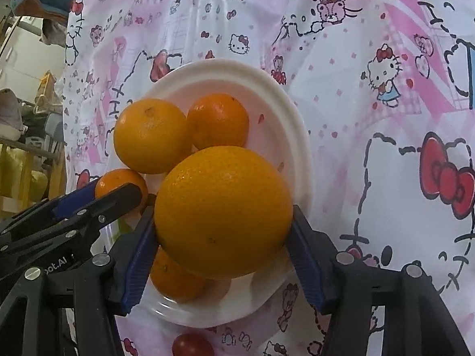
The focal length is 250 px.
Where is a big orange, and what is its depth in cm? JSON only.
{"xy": [223, 211], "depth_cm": 9.1}
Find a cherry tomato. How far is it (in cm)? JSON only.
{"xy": [193, 352], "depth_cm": 13.4}
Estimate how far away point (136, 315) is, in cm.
18.6
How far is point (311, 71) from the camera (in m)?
0.152
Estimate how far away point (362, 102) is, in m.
0.124
